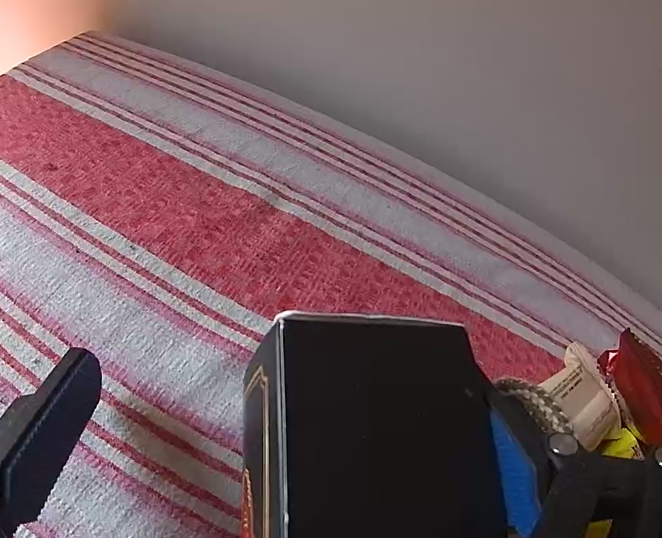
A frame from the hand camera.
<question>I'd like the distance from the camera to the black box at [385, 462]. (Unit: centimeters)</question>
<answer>Around 8.5 cm.</answer>
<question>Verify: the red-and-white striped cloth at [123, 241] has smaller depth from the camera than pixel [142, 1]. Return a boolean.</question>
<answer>True</answer>
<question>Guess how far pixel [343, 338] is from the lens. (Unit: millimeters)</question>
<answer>Around 103 mm.</answer>
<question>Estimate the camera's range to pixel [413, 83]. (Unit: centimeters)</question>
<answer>Around 23.1 cm.</answer>
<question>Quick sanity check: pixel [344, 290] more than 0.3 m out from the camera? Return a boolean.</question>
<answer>False</answer>
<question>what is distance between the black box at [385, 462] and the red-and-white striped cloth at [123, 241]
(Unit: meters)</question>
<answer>Around 0.120 m.</answer>
